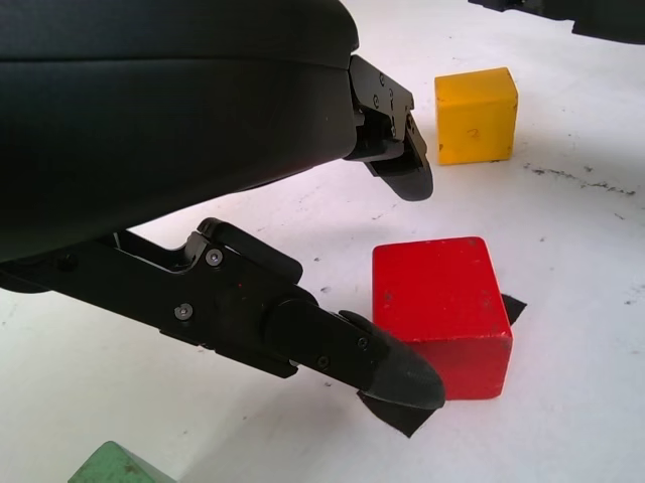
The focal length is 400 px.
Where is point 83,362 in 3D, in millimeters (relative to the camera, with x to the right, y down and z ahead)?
(-128, 67, 210)

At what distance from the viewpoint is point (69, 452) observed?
178 millimetres

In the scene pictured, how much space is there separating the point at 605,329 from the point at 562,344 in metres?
0.02

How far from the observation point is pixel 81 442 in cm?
18.0

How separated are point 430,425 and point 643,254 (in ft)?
0.48

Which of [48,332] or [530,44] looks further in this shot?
[530,44]

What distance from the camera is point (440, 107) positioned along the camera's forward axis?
25.6cm

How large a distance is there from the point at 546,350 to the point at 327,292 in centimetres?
10.8

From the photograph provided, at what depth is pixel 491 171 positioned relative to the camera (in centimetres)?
27.0

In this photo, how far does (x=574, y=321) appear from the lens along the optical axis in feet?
0.60

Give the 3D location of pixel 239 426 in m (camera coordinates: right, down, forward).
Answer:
(-0.037, 0.083, 0.174)

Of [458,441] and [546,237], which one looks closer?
[458,441]

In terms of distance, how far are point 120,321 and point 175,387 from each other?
0.06 metres

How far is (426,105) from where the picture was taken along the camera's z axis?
0.35 m

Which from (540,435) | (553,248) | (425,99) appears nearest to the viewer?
(540,435)

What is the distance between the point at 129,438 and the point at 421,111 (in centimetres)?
31.6

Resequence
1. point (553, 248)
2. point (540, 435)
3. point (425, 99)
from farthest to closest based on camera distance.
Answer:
point (425, 99)
point (553, 248)
point (540, 435)

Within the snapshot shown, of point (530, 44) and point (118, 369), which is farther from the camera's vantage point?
point (530, 44)

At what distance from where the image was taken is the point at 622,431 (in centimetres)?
14.8

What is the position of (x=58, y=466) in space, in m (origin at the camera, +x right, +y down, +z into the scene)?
(-0.117, 0.102, 0.175)

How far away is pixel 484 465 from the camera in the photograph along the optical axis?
0.484 feet

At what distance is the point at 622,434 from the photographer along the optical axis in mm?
147

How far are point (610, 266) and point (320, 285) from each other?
15.0 centimetres
